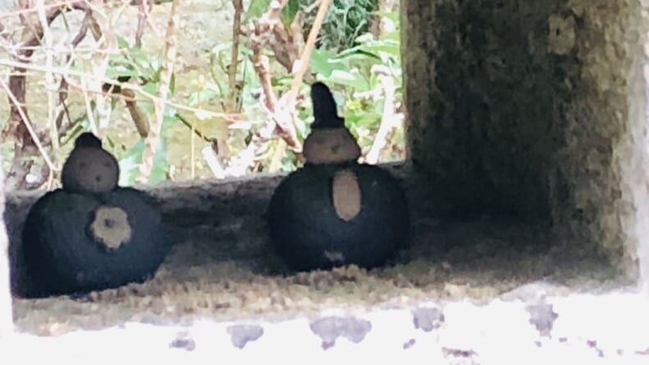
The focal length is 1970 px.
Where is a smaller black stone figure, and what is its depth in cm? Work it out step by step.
Location: (336, 202)
Endpoints: (317, 82), (347, 263)
Apparent size = sqrt((347 - 317)^2 + (263 - 82)^2) = 183 px
True size ≈ 6.3 cm
Depth = focal length * true size / apparent size = 1970 * 6.3 / 183 = 67.8 cm
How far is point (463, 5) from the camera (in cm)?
78.2
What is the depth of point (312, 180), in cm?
68.5
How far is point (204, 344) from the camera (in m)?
0.603
